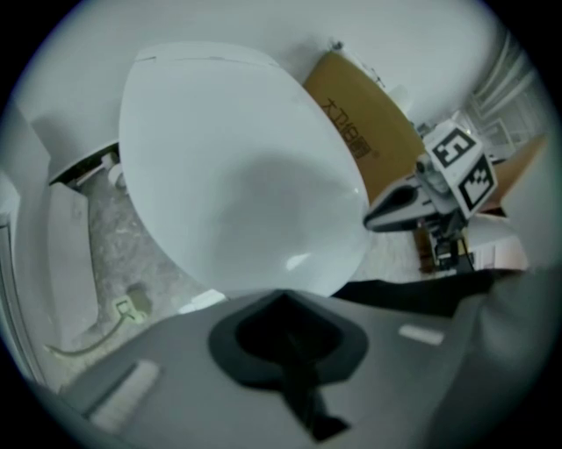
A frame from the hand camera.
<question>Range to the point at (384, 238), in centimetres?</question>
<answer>126.8 cm</answer>
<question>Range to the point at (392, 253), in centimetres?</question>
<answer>133.1 cm</answer>
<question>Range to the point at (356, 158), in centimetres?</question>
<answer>51.1 cm</answer>
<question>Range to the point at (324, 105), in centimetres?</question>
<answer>50.3 cm</answer>
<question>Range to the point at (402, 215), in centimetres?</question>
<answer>13.9 cm</answer>
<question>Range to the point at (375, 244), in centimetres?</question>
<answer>112.8 cm</answer>
